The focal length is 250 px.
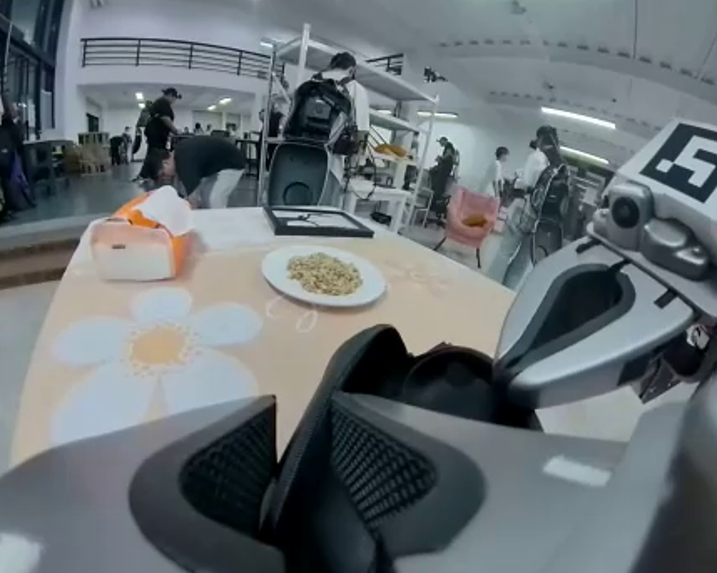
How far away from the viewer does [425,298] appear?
1.096 ft

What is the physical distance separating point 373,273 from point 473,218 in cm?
316.9

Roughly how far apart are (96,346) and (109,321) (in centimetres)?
3.2

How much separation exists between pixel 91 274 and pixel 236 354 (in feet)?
0.712

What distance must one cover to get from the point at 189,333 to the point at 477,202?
3.431 m

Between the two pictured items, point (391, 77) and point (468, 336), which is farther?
point (391, 77)

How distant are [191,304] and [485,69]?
471.2cm

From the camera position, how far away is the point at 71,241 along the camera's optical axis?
1.143m

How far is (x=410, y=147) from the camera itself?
3126 millimetres

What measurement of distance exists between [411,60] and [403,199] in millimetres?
2789

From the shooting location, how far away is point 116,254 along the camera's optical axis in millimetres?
181

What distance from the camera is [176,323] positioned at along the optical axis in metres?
0.180

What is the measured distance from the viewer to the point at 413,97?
2.724 m

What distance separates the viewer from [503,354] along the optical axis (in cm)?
12.4

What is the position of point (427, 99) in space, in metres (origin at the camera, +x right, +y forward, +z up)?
(0.929, 2.667, 2.236)

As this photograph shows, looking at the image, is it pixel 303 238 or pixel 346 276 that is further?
pixel 303 238

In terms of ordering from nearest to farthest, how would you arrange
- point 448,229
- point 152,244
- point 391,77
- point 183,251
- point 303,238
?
point 152,244, point 183,251, point 303,238, point 391,77, point 448,229

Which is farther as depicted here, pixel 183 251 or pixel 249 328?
pixel 183 251

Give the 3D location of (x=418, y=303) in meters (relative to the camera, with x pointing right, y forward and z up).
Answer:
(0.075, 0.320, -0.021)

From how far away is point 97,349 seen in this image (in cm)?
12.7

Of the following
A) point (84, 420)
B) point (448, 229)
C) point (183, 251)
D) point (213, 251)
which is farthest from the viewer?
point (448, 229)

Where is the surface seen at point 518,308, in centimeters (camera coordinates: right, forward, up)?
(9.4, 14.1, -1.3)

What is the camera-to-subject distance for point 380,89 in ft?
8.491
